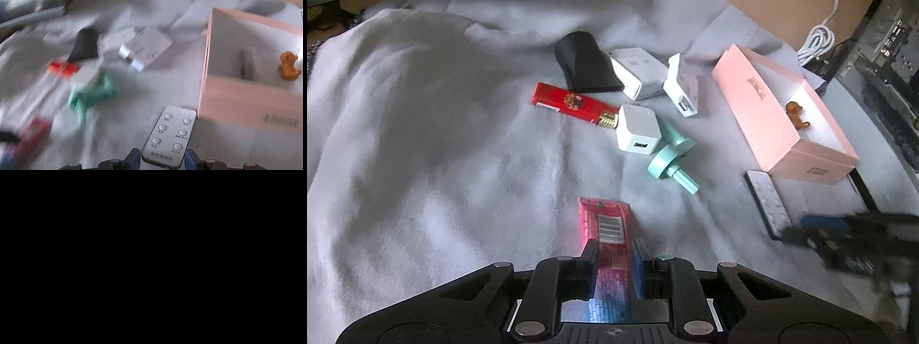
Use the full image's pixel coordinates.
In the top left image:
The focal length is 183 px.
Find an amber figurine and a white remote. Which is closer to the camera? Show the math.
Amber figurine: at (287, 65), depth ≈ 24.1 cm
White remote: at (170, 136), depth ≈ 18.8 cm
Depths: 18.8 < 24.1
Answer: white remote
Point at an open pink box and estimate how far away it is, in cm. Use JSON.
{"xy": [272, 96], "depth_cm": 15.6}
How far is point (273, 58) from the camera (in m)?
0.281
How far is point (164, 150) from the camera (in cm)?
17.8
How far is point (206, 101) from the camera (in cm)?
18.7
